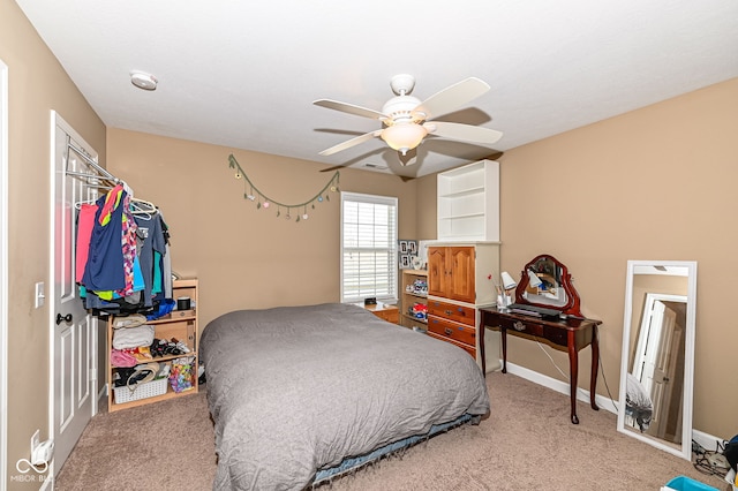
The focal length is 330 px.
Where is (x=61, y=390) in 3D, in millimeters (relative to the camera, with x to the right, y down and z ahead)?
(-1954, 920, 2098)

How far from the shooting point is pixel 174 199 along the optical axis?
3.49 meters

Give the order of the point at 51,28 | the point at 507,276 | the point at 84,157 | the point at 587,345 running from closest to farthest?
1. the point at 51,28
2. the point at 84,157
3. the point at 587,345
4. the point at 507,276

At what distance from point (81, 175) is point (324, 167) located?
264 cm

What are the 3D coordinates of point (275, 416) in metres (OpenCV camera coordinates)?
(-0.48, 0.87, 1.68)

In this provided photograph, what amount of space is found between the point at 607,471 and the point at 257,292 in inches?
138

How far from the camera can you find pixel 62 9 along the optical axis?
1623mm

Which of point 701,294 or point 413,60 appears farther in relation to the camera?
point 701,294

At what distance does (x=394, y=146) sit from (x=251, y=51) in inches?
39.6

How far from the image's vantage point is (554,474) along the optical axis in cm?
209

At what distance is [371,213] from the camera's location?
4836 millimetres

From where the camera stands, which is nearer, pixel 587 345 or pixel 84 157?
pixel 84 157

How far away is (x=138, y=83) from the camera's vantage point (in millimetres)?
2270

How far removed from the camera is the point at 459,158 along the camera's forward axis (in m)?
4.19

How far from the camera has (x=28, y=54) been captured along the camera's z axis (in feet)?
5.56

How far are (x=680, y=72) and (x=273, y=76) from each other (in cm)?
269

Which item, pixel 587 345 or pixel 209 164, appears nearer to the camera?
pixel 587 345

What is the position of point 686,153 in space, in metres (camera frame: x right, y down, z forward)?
(2.39, -0.69, 2.48)

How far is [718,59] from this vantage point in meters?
2.02

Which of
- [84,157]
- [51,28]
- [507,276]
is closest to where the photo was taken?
[51,28]

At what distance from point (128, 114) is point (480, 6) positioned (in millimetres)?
2923

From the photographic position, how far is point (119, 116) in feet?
9.60

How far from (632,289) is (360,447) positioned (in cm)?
249
